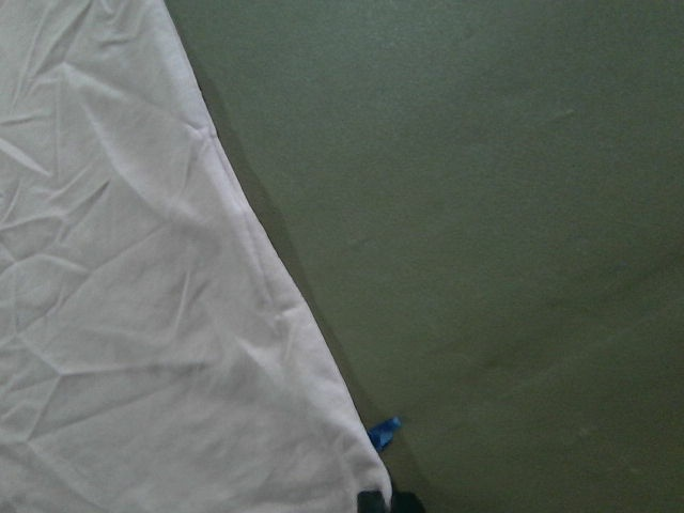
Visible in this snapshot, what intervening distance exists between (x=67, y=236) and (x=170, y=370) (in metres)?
0.070

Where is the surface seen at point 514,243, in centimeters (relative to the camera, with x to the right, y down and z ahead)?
(5.1, -0.4, 14.8)

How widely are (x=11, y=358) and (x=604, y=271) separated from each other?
222mm

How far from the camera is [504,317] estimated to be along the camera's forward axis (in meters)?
0.147

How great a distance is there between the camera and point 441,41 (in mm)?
158

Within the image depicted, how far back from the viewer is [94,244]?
193 mm

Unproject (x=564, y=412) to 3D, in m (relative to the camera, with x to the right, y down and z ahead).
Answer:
(0.063, 0.045, 0.141)

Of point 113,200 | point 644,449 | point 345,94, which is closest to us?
point 644,449

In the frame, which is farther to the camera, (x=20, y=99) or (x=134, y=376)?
(x=20, y=99)

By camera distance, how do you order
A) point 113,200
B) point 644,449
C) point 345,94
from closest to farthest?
point 644,449, point 345,94, point 113,200

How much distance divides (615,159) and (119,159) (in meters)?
0.172

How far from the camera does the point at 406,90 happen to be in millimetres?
161

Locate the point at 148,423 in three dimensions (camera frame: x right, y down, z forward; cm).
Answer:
(-7.2, 6.2, 18.2)

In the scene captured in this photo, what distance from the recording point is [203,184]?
180 mm

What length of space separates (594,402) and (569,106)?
0.282 feet

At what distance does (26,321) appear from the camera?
0.201m

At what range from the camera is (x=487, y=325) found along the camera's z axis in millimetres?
149

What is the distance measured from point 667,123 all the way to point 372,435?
126 millimetres

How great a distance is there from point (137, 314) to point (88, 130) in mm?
77

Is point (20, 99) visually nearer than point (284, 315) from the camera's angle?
No

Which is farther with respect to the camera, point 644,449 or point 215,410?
point 215,410

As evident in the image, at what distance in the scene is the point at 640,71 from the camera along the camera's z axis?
141 millimetres

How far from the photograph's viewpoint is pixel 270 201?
0.566ft
